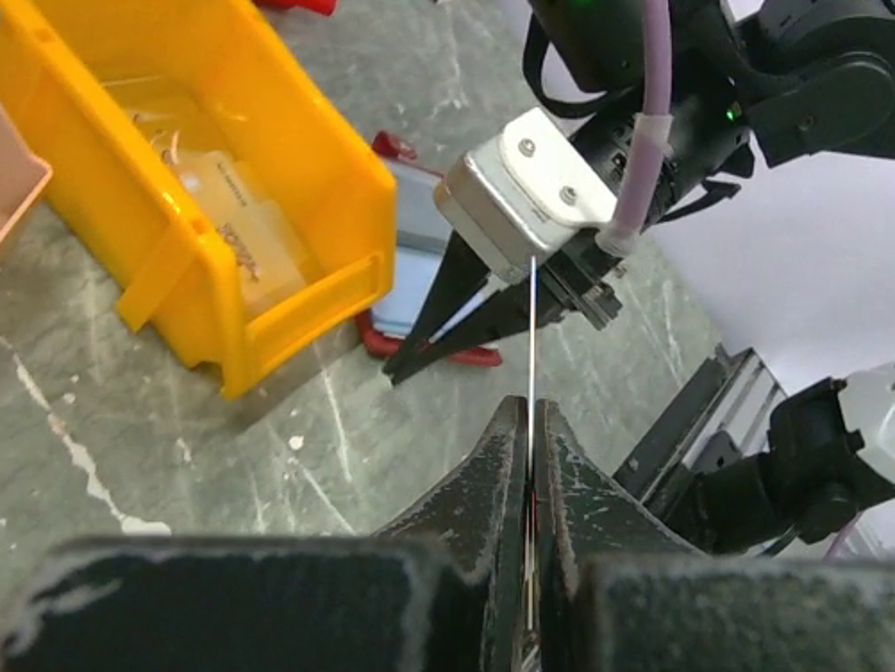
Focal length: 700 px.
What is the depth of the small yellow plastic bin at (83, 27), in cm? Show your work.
True size ≈ 13.0 cm
Edge pixels: (58, 211), (289, 52)
Apparent size = √((289 − 58)² + (211 − 52)²) = 280 px
Distance from the camera = focal length × true size / apparent size = 700 × 13.0 / 280 = 32.5 cm
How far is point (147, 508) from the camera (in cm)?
27.6
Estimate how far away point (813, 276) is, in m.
0.742
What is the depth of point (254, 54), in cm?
34.9
